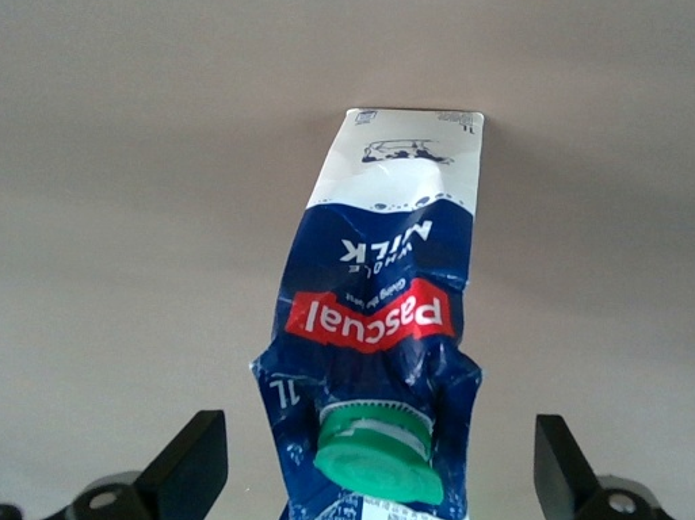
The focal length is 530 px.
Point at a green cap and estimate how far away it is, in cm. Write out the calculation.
Pixel: (373, 443)
Edges: (318, 445), (429, 454)
Span in pixels = sqrt((429 - 318)^2 + (454 - 445)^2) = 111 px
Physical span ≈ 2.8 cm
Distance from the camera = focal length * physical span / span in pixels = 530 * 2.8 / 111 = 13.4 cm
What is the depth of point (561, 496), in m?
0.120
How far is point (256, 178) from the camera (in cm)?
31.2
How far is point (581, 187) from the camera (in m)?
0.299
